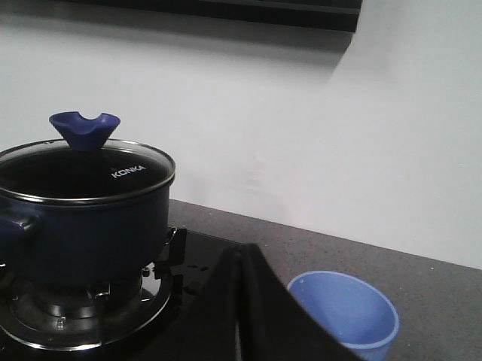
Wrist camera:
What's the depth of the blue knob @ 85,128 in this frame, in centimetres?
Around 34.3 centimetres.
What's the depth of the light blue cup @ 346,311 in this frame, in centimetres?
Around 31.6 centimetres.
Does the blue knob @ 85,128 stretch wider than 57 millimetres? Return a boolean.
False
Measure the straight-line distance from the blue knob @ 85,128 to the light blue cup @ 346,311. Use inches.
Best guess: 11.1 inches.
